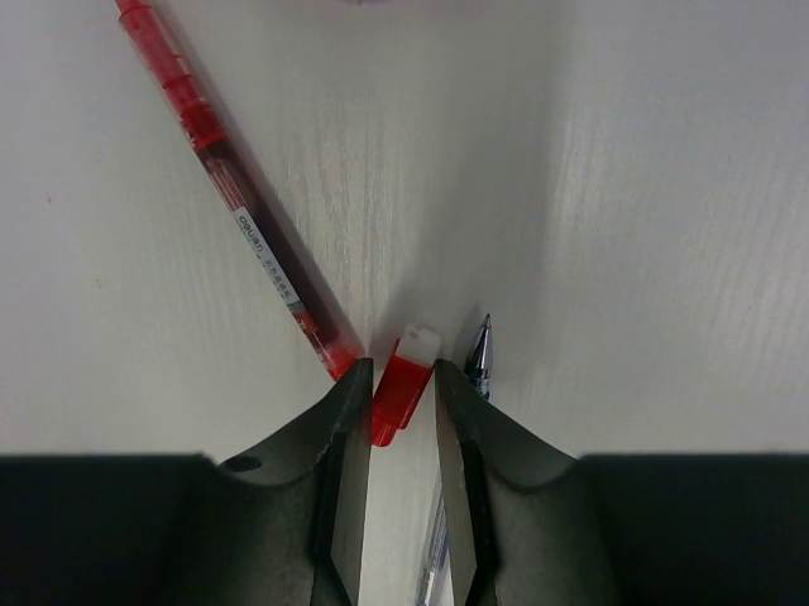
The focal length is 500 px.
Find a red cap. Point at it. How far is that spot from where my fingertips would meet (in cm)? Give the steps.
Where the fingertips would meet: pixel (403, 372), depth ≈ 14.9 cm
Red cap: pixel (406, 378), depth ≈ 14.8 cm
Forward = object depth - fingertip depth = 14.8 - 14.9 = -0.1 cm
Right of the fingertips ≈ 0.1 cm
Down from the fingertips ≈ 0.1 cm
Straight-line distance = √(forward² + right² + down²) = √((-0.1)² + 0.1² + 0.1²) = 0.2 cm
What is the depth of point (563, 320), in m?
0.14
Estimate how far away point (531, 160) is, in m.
0.12
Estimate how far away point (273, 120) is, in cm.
13.0
